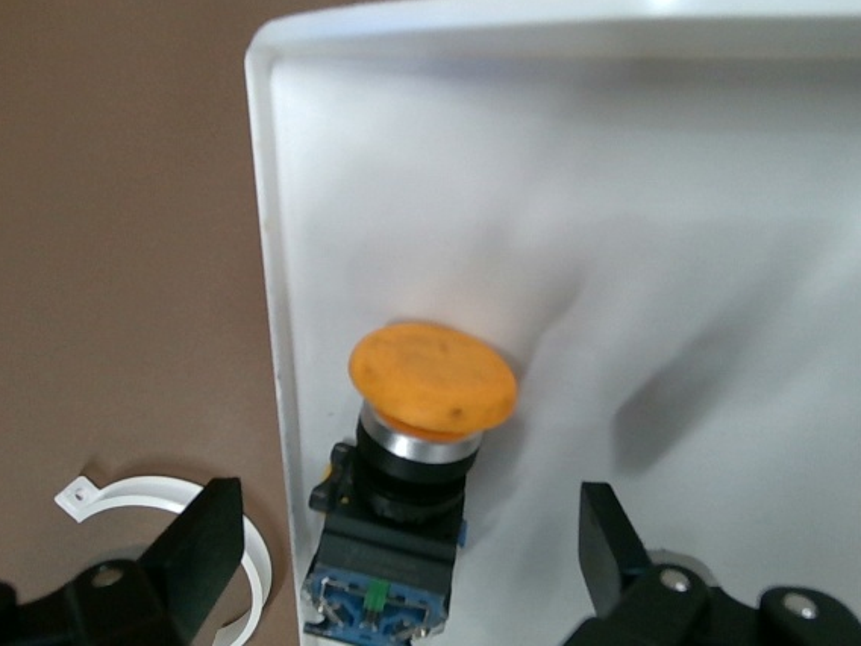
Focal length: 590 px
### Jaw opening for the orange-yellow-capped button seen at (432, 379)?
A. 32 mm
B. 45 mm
A.

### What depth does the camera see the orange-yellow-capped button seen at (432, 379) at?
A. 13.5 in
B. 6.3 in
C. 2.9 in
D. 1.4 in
B.

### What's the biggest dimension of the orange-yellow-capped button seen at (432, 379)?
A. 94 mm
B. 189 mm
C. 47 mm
C.

